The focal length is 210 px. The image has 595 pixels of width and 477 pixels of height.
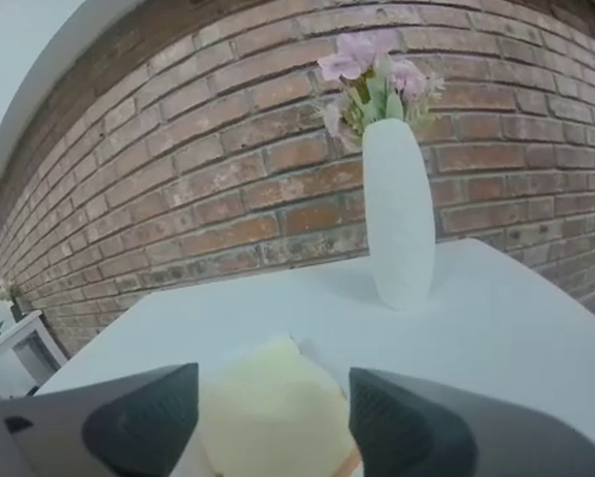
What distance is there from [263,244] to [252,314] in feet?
0.537

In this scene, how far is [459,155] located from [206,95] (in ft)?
1.583

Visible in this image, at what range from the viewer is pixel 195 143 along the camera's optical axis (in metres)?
0.376

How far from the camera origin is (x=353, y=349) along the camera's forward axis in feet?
0.632

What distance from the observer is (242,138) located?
369 mm

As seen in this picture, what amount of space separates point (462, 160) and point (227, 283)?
20.97 inches

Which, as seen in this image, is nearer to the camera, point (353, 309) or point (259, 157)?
point (353, 309)

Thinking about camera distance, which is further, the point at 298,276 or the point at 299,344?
the point at 298,276

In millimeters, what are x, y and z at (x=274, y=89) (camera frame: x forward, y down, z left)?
(341, -267, 36)

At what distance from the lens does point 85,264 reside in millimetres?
484

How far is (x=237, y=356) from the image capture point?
212 mm

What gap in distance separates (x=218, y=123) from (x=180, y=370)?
415mm

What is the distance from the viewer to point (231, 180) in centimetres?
39.2

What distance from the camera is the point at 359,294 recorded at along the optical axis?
0.289m

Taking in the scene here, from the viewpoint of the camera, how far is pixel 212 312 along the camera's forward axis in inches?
12.74

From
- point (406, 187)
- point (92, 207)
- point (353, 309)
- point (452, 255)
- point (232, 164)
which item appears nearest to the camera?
point (406, 187)

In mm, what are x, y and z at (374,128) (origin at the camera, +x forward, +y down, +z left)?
(192, -107, -75)

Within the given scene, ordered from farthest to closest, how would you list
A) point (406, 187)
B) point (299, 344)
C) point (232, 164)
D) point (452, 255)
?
1. point (232, 164)
2. point (452, 255)
3. point (299, 344)
4. point (406, 187)

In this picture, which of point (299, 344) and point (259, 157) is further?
point (259, 157)

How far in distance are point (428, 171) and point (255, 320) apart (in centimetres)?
39.3

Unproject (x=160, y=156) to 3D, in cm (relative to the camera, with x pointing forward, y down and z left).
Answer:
(38.7, -18.3, 28.4)

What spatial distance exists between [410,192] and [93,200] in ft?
2.287

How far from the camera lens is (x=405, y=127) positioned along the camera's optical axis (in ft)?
0.599
